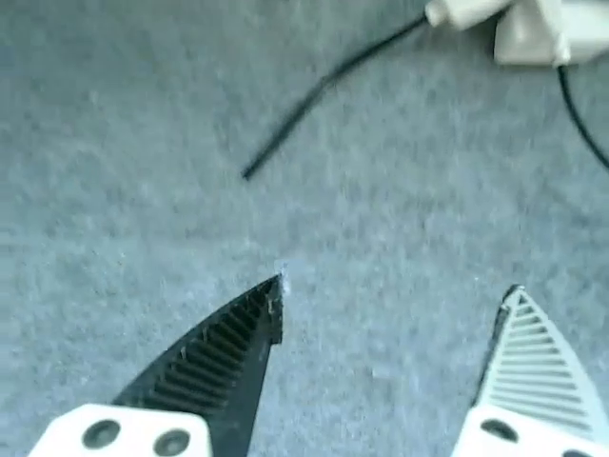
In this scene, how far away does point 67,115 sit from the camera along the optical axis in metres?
0.242

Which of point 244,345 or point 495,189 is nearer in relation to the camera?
point 244,345

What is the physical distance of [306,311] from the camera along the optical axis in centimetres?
24.8

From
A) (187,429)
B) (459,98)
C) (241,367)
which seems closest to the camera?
(187,429)

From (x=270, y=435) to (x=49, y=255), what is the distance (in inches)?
6.65

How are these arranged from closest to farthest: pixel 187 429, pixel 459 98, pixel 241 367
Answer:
pixel 187 429, pixel 241 367, pixel 459 98

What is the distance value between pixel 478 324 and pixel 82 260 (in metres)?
0.231

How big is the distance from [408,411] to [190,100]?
21.7 cm

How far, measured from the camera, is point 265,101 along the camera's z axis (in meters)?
0.235

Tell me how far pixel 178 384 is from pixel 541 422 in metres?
0.068

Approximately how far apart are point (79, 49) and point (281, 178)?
0.132m

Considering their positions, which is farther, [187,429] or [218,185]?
[218,185]

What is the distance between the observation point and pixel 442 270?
24.1cm

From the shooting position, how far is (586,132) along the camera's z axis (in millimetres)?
228

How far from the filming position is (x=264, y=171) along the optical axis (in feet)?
0.786

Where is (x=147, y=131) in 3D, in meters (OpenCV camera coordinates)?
(-0.088, -0.054, 0.241)

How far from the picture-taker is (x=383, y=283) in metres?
0.243

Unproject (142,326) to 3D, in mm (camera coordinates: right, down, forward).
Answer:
(-96, 57, 255)

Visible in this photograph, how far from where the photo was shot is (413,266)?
0.241 m

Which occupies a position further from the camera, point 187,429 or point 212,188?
point 212,188

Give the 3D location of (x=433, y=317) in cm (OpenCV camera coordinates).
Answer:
(7.3, 5.0, 24.4)

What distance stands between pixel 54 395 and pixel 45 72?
0.192 m

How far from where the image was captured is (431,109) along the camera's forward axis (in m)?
0.231
